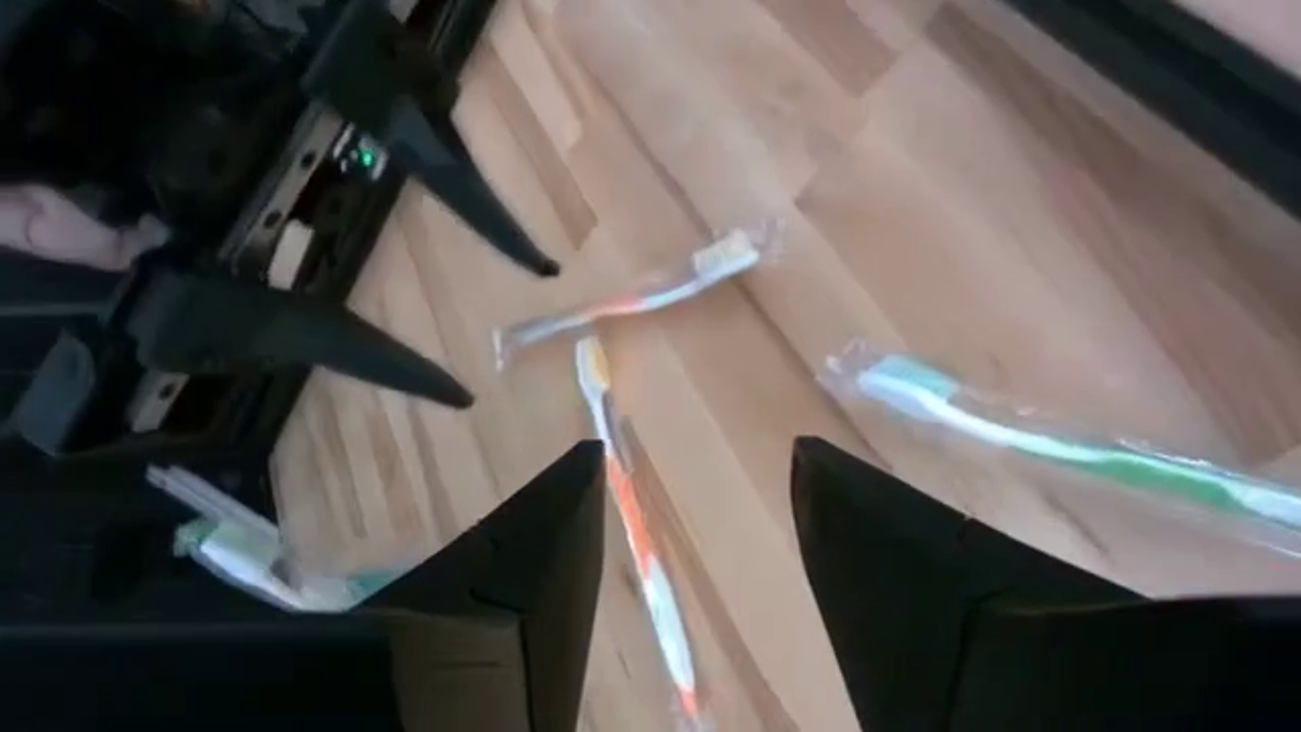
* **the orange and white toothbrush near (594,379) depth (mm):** 344
